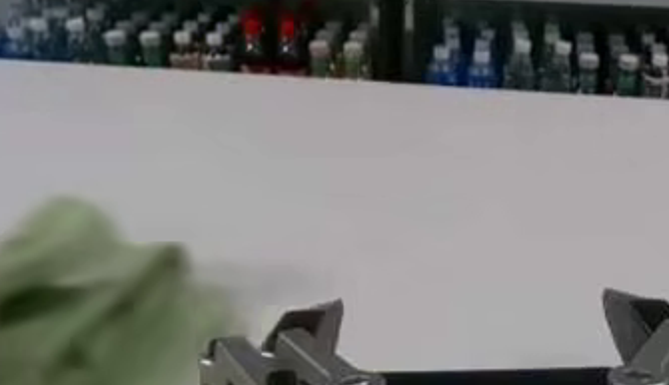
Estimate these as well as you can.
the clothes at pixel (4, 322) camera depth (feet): 1.2
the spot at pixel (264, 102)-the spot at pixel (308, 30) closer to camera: spot at pixel (264, 102)
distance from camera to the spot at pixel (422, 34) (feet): 4.2
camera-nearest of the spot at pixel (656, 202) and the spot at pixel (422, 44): spot at pixel (656, 202)
